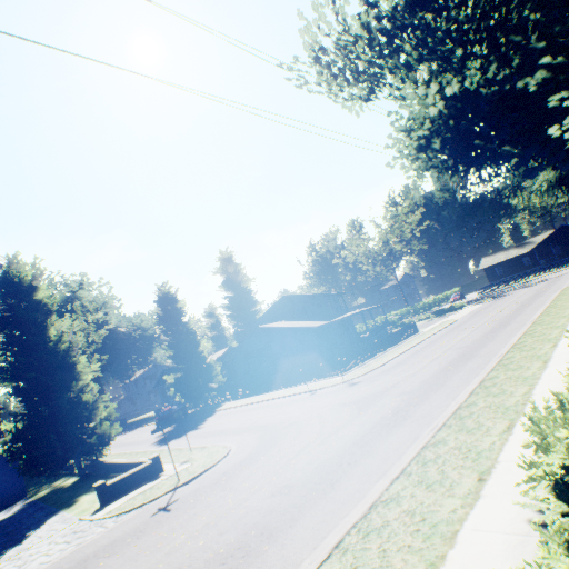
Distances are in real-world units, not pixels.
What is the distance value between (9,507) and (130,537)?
62.4ft

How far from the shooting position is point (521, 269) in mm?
73528

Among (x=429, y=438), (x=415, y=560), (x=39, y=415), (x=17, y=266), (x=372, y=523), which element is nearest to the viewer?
(x=415, y=560)

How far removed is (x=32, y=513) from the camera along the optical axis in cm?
1717

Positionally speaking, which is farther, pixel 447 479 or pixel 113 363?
pixel 113 363

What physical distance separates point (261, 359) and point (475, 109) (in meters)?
30.9

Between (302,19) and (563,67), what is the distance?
24.6ft

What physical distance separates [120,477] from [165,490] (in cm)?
321

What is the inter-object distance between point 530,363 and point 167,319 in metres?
36.4

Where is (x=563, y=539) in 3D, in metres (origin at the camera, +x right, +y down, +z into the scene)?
(2.94, 2.70, 3.67)

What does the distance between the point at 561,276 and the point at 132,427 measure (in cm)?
6002

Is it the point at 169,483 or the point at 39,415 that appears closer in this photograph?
the point at 169,483

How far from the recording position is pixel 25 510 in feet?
61.2

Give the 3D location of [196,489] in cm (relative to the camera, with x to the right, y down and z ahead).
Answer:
(-318, 740, 1208)

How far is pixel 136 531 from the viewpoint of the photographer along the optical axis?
10.0 metres

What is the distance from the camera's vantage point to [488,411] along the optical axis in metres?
9.88

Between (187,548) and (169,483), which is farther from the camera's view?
(169,483)

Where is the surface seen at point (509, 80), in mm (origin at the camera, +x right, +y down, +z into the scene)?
(7331, -6586, 12558)

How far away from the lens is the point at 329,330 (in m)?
44.2

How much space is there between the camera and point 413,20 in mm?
11600

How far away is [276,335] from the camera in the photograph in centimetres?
3915

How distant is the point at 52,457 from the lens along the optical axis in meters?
20.8

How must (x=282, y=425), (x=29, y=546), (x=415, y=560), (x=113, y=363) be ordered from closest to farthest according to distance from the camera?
(x=415, y=560) → (x=29, y=546) → (x=282, y=425) → (x=113, y=363)
